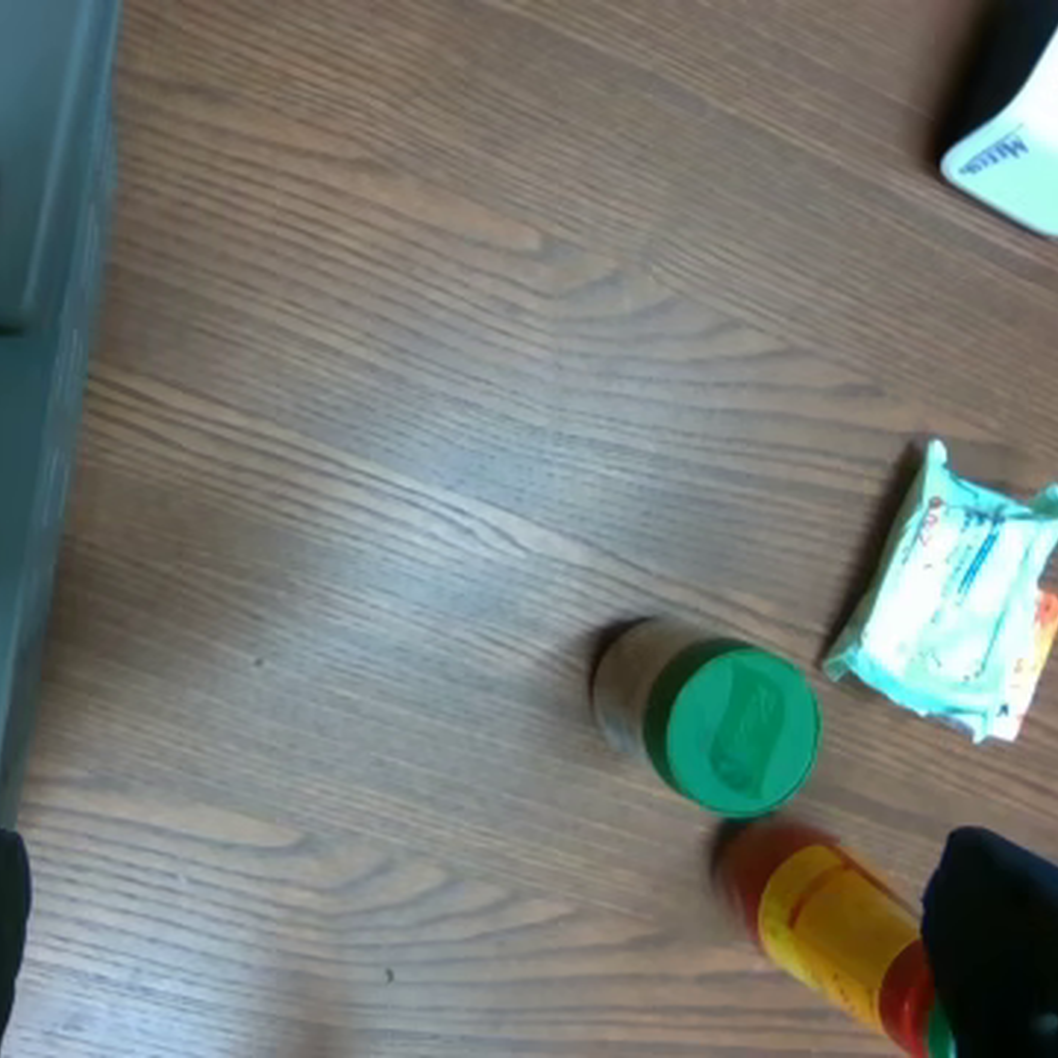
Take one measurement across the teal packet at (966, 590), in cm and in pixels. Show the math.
True span ≈ 10.8 cm
Endpoints: (916, 709), (1006, 499)
Span in pixels = √((1006 - 916)² + (709 - 499)²) = 228 px
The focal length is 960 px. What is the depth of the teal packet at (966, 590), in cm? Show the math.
Depth = focal length · true span / span in pixels = 960 · 10.8 / 228 = 45.5 cm
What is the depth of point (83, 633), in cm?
39.3
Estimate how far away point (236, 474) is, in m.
0.403
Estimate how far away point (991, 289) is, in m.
0.478
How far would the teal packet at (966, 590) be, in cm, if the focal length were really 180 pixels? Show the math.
Depth = focal length · true span / span in pixels = 180 · 10.8 / 228 = 8.5 cm
